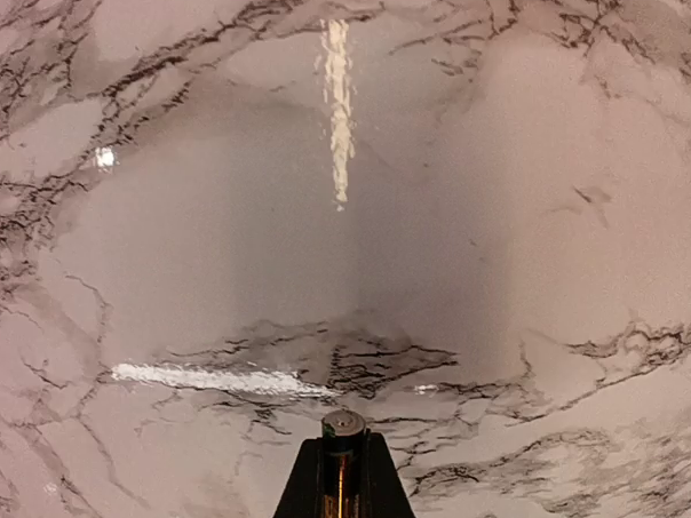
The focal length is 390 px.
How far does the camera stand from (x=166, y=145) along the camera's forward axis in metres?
0.11

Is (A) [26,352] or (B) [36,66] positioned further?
(A) [26,352]

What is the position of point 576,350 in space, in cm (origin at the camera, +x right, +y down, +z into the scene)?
(7.8, 3.1, 11.5)

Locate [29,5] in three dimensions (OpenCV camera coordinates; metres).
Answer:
(-0.135, -0.109, 0.105)

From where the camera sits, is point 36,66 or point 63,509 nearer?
point 36,66

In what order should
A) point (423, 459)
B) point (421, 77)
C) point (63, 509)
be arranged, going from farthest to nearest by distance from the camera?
1. point (63, 509)
2. point (423, 459)
3. point (421, 77)

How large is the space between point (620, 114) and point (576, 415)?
10.5 cm

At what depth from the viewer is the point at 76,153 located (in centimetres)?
11.6

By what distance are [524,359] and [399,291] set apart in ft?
0.16

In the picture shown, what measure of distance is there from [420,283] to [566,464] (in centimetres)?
9.9

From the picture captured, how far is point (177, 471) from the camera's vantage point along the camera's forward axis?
0.14 m

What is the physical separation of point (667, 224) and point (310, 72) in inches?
5.07

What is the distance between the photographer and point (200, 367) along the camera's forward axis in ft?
0.41

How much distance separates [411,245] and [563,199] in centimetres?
5.0

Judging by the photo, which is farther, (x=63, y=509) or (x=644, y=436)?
(x=63, y=509)

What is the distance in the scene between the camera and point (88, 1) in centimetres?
10.4

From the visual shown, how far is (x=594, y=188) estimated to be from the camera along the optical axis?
0.10 meters

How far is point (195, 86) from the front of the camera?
10.9 centimetres

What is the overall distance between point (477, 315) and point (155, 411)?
0.12 metres

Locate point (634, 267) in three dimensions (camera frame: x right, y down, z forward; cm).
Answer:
(9.7, 0.3, 10.8)

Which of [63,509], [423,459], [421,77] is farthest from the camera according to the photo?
[63,509]

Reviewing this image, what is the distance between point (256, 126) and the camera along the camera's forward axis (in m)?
0.11

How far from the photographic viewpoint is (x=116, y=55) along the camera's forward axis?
0.354ft
